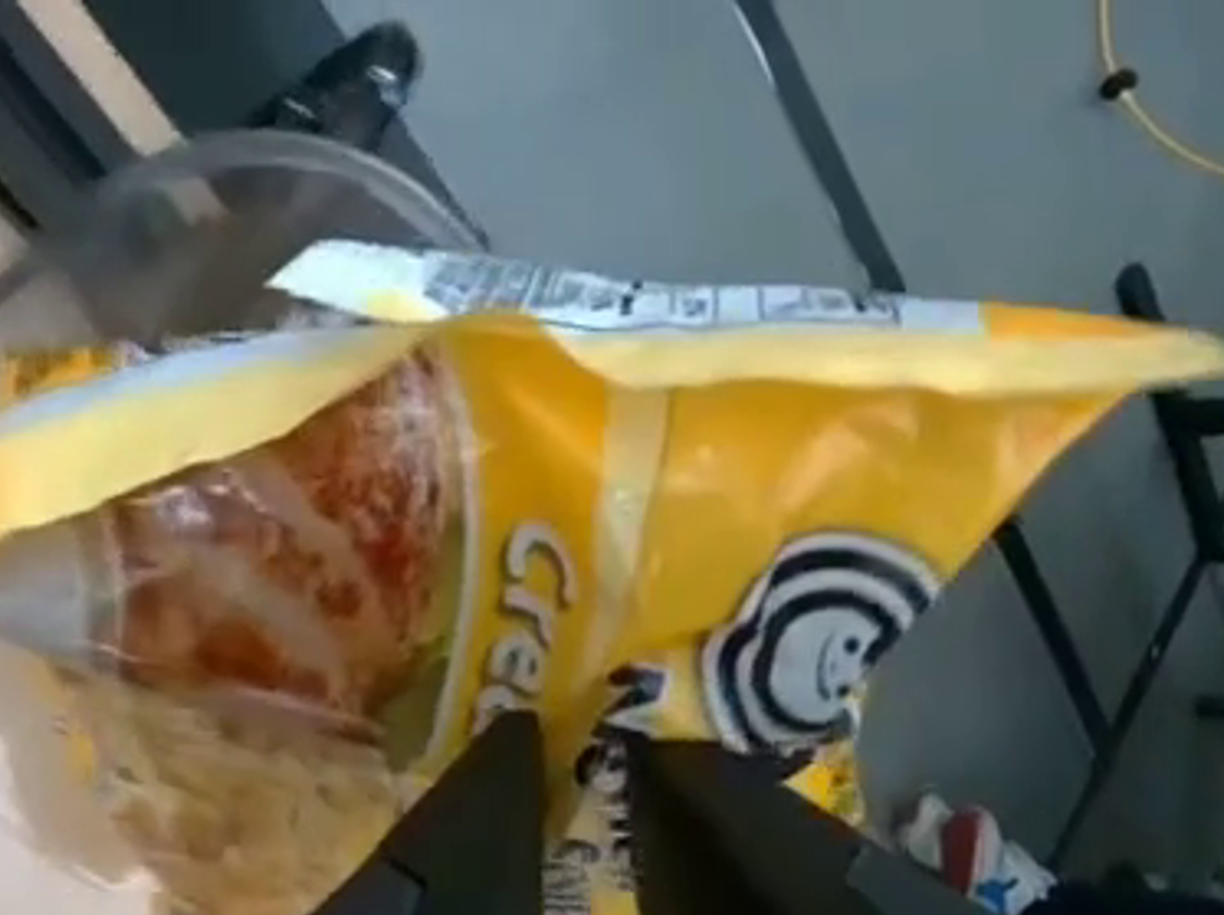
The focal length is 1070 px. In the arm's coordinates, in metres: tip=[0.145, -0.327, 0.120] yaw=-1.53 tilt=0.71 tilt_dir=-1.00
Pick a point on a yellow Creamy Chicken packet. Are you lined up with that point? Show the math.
Yellow Creamy Chicken packet: pixel (552, 562)
Going straight down, the gripper lands at: (166, 670)
Error right in the image: about -0.013 m, after correcting for the viewing angle (in raw pixels, the point is right of the landing spot)
Error up in the image: about 0.022 m
Image right, in the arm's axes = (cos(yaw), sin(yaw)) = (cos(-1.53), sin(-1.53)) = (0.041, -0.999)
Image up, in the arm's axes = (-sin(yaw), cos(yaw)) = (0.999, 0.041)
Move = error right * image right + error up * image up = -0.013 * (0.041, -0.999) + 0.022 * (0.999, 0.041) = (0.021, 0.014) m
New position = tip + move = (0.145, -0.327) + (0.021, 0.014) = (0.166, -0.313) m
Length of the move = sqrt(0.021^2 + 0.014^2) = 0.025 m
Lined up (within 0.02 m)? 0.025 >= 0.02, so no
